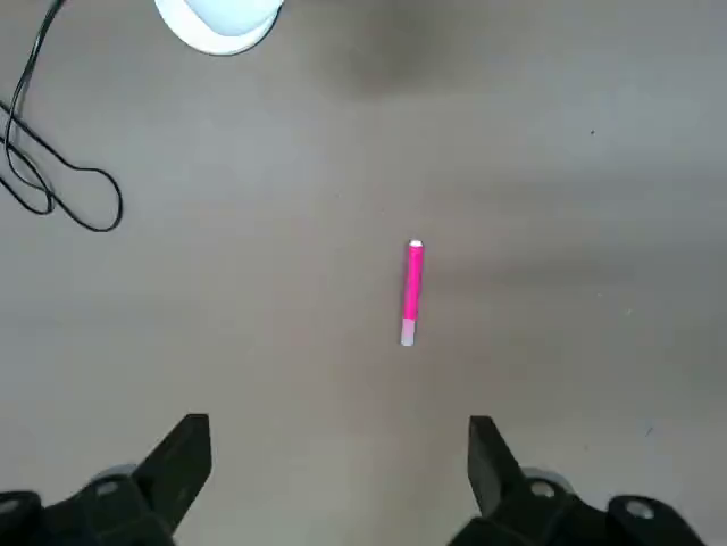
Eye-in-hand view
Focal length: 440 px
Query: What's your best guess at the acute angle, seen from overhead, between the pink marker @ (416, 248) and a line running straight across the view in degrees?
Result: 86°
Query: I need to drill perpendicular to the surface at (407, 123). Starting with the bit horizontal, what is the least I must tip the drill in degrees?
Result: 90°
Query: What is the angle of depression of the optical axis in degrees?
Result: 77°
